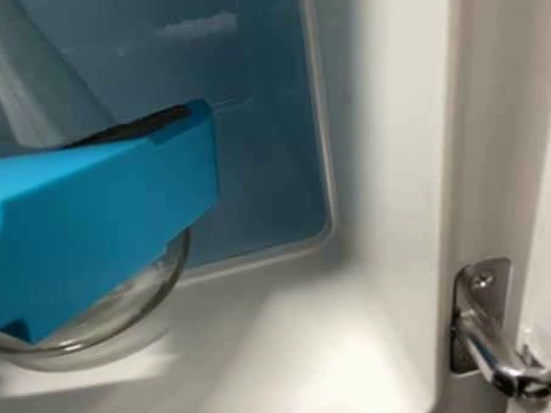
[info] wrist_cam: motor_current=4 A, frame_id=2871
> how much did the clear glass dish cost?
can't tell from the photo
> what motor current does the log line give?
4 A
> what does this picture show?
a bright blue gripper part is over a round clear glass dish inside a white compartment, with a blue panel behind it and a shiny metal fitting off to the right.
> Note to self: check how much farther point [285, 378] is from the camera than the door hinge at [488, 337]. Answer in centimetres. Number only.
3.9
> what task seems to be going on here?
handling a glass dish, it seems
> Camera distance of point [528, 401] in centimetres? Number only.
11.2
